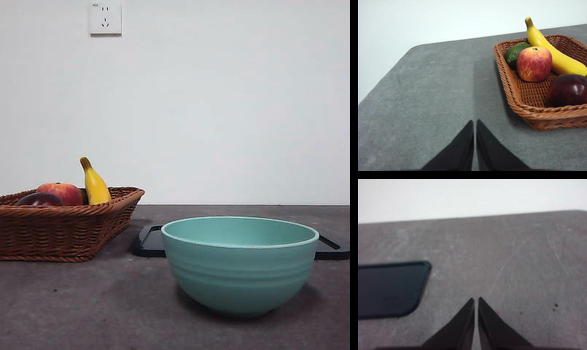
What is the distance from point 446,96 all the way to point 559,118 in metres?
0.232

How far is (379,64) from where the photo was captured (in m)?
0.748

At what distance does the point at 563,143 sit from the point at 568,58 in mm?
186

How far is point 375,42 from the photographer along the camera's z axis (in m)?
0.699

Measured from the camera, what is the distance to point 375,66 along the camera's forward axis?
0.754 meters

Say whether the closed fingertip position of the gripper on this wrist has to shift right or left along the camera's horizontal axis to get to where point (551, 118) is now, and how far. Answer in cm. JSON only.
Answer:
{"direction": "right", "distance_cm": 9.2}

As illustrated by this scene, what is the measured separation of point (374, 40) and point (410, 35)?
0.521 feet

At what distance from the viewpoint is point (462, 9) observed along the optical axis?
0.640 meters

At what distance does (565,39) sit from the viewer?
1.341 ft

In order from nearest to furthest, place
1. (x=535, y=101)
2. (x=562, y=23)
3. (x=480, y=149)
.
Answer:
(x=480, y=149), (x=535, y=101), (x=562, y=23)

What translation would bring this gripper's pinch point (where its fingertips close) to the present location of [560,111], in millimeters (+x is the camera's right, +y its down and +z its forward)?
(104, 3, 78)

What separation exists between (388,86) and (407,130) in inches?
7.52

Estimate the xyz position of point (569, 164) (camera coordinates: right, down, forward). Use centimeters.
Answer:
(11.9, 10.0, 20.4)

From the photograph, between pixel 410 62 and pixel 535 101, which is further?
pixel 410 62

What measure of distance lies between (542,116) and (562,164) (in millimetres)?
67

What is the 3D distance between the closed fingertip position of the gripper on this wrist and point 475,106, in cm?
19.5

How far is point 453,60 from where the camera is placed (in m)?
0.528

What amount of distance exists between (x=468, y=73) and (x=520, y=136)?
0.775 feet

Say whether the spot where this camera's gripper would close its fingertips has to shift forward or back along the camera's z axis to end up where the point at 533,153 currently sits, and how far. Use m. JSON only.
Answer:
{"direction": "forward", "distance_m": 0.099}

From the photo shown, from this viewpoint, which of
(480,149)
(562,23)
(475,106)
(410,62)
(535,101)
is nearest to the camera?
(480,149)

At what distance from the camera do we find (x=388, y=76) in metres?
0.475

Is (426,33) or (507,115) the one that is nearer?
(507,115)

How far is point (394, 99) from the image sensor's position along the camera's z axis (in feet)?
1.223

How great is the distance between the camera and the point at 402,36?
691 millimetres

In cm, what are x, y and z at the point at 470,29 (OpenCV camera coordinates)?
(-2.1, -23.6, 68.3)

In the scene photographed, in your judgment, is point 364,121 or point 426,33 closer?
point 364,121

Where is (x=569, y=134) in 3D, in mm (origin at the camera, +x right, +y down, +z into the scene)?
(139, 72, 241)
